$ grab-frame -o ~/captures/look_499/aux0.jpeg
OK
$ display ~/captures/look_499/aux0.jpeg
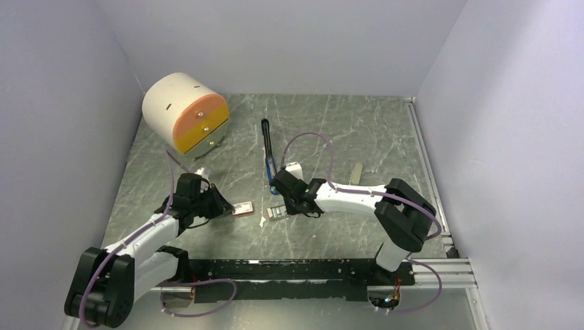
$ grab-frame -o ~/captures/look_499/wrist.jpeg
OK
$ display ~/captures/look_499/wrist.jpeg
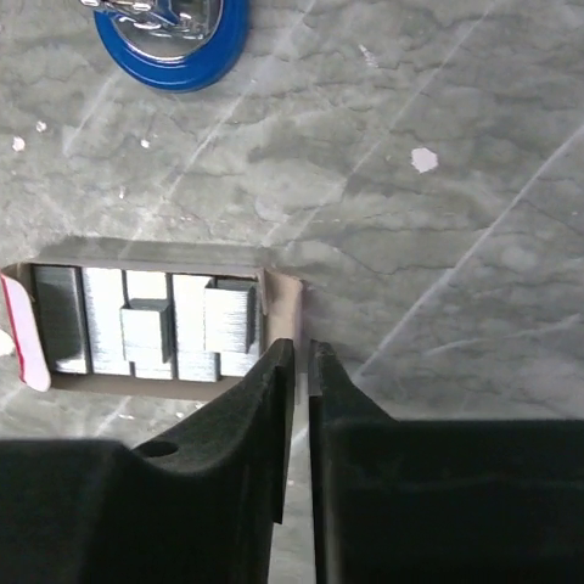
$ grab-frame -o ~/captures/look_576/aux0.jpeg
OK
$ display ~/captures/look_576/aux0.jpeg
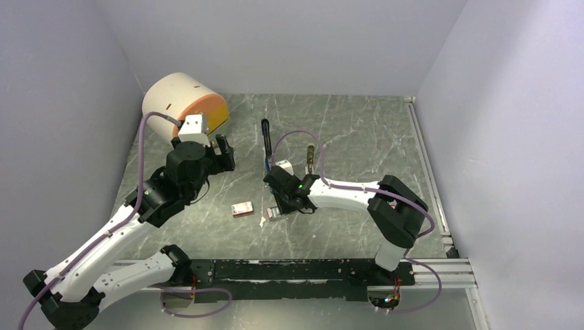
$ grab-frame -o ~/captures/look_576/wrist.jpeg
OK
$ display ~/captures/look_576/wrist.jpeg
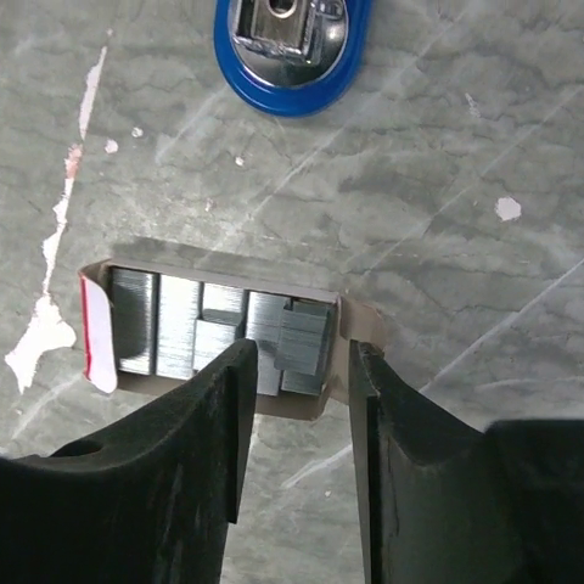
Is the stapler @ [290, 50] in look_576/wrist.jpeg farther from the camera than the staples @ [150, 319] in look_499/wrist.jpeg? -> No.
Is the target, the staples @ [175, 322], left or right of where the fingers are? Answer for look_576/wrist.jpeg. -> Left.
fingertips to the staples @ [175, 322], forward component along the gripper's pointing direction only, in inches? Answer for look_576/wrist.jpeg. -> 0.5 in.
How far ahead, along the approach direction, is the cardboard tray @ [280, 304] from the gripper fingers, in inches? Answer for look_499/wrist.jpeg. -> 0.6 in.
